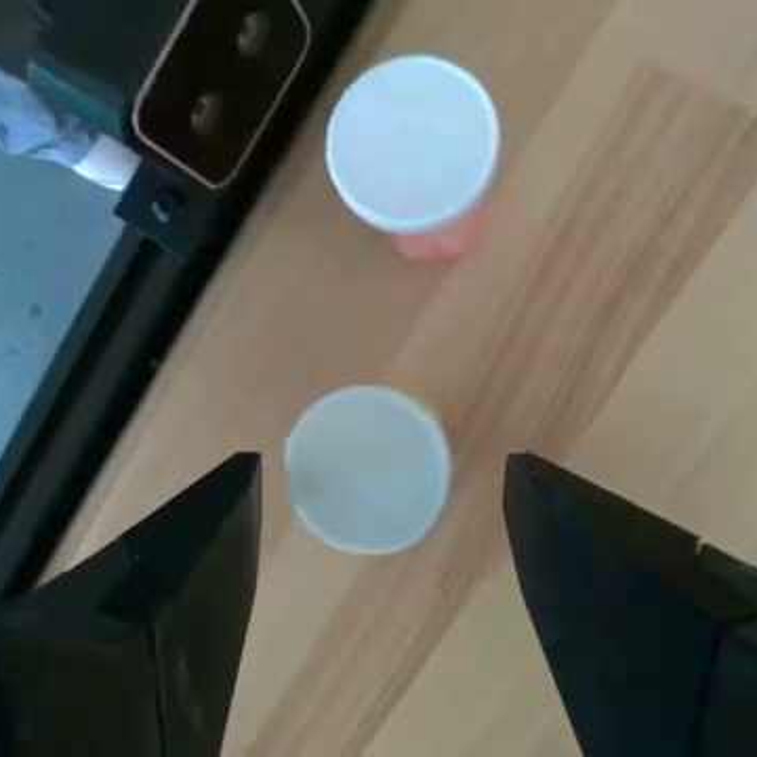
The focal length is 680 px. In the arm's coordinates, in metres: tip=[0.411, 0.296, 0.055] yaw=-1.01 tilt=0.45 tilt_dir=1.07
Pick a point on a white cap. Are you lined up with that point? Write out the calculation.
White cap: at (415, 133)
Going straight down, the gripper lands at: (385, 488)
Error right in the picture ≈ 0.006 m
Error up in the picture ≈ 0.054 m
Picture right, in the arm's axes = (cos(yaw), sin(yaw)) = (cos(-1.01), sin(-1.01)) = (0.532, -0.847)
Picture up, in the arm's axes = (-sin(yaw), cos(yaw)) = (0.847, 0.532)
Move = error right × picture right + error up × picture up = 0.006 × (0.532, -0.847) + 0.054 × (0.847, 0.532) = (0.049, 0.024) m
New position = tip + move = (0.411, 0.296) + (0.049, 0.024) = (0.460, 0.320) m
Distance to move = √(0.049² + 0.024²) = 0.055 m
Lined up (within 0.02 m)? 0.055 ≥ 0.02, so no
